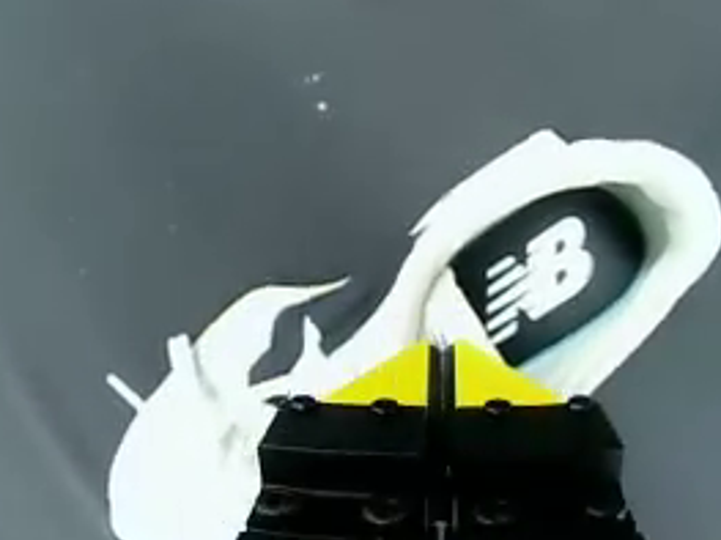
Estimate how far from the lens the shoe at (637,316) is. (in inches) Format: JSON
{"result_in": 7.2}
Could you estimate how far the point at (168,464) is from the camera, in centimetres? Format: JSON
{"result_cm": 24.0}
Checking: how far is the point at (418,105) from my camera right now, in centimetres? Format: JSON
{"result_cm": 26.7}
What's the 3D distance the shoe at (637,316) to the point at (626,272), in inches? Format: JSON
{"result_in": 1.8}
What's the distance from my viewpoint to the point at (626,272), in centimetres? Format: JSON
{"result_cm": 22.2}
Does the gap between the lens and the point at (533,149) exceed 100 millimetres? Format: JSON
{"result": true}
